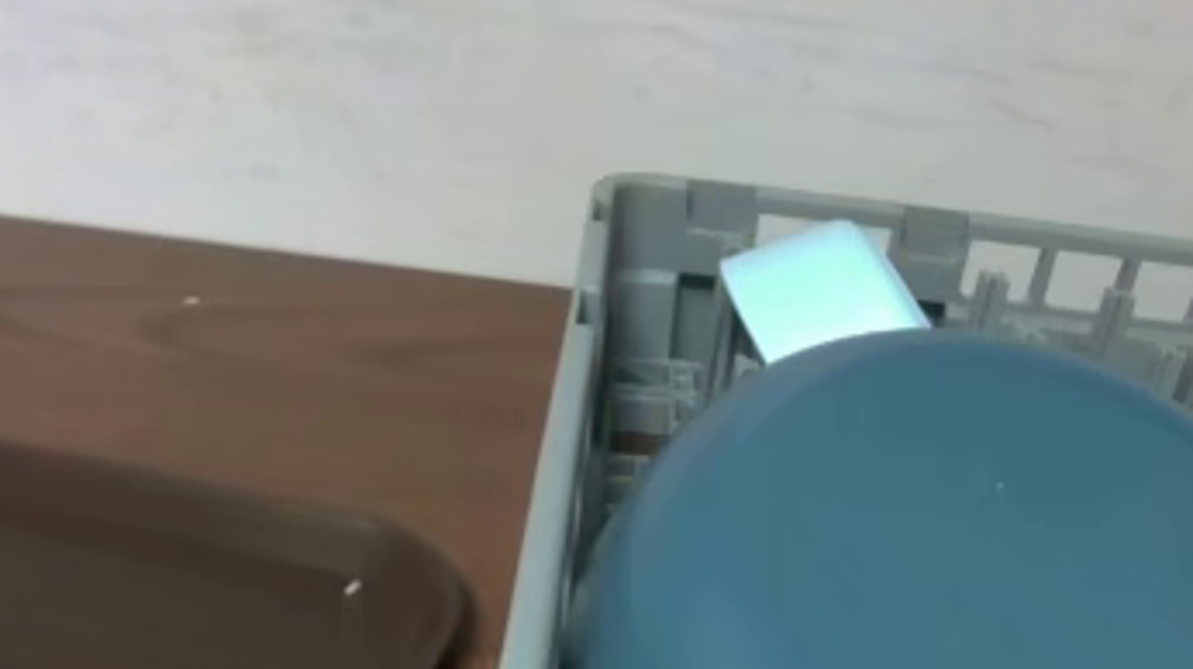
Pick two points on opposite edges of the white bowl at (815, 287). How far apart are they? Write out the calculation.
Physical size: about 5.0 cm
Edge pixels: (743, 319), (894, 269)
Size in the image = sqrt((894 - 743)^2 + (319 - 269)^2) = 159 px
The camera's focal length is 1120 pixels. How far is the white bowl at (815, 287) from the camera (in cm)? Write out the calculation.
Depth = focal length * physical size / size in the image = 1120 * 5.0 / 159 = 35.2 cm
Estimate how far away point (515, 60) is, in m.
0.554
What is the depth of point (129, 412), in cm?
45.2
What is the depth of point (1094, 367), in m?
0.288
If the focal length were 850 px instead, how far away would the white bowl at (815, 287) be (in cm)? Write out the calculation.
Depth = focal length * physical size / size in the image = 850 * 5.0 / 159 = 26.7 cm
